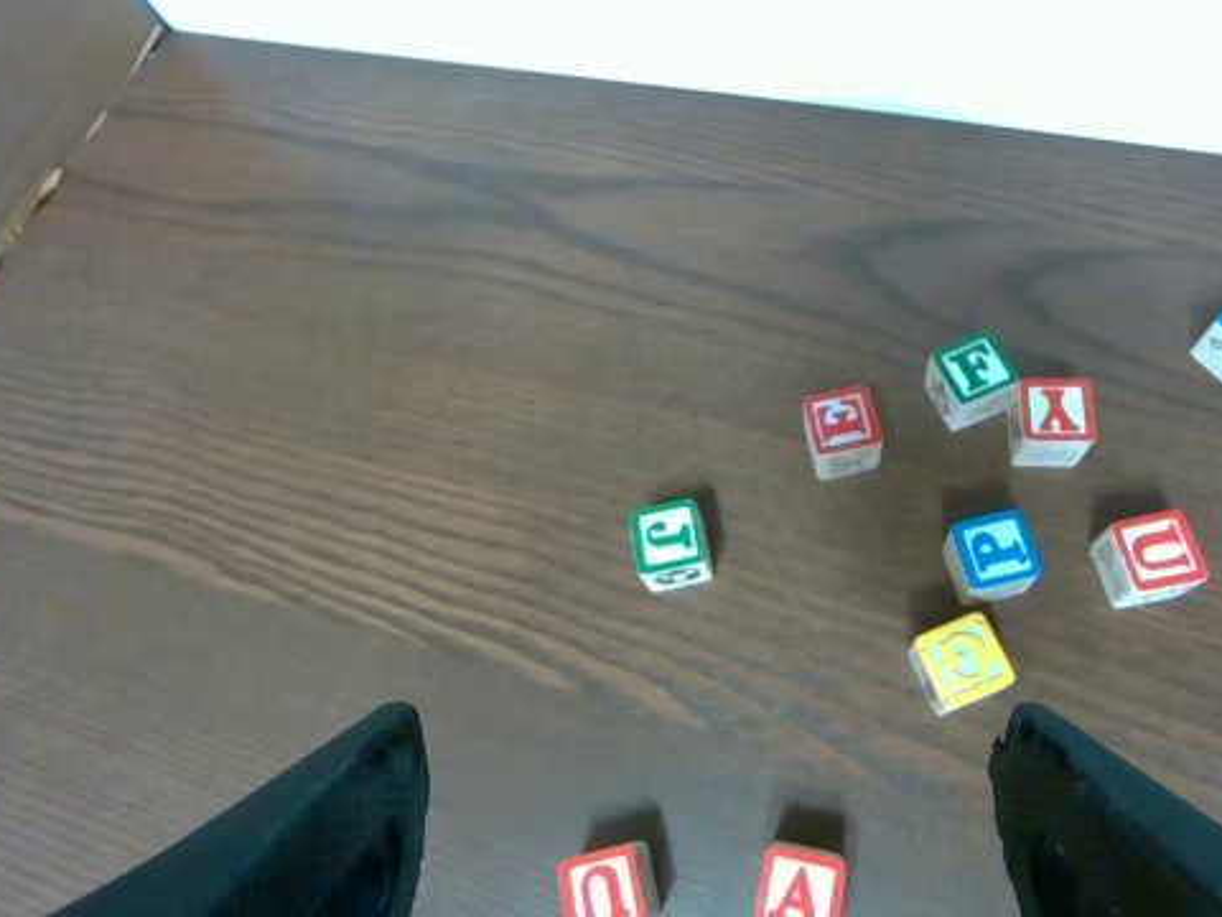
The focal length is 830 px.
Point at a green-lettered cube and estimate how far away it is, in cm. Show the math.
Location: (665, 526)
Endpoints: (661, 506), (679, 586)
Apparent span = √((679 - 661)² + (586 - 506)²) = 82 px
Actual span ≈ 3.6 cm
Depth = focal length × actual span / apparent span = 830 × 3.6 / 82 = 36.4 cm
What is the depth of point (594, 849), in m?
0.346
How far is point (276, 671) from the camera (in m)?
0.394
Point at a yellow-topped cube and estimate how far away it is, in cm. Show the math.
Location: (961, 663)
Endpoints: (923, 681), (998, 643)
Apparent span = √((998 - 923)² + (681 - 643)²) = 84 px
Actual span ≈ 3.3 cm
Depth = focal length × actual span / apparent span = 830 × 3.3 / 84 = 32.6 cm
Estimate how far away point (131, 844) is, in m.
0.371
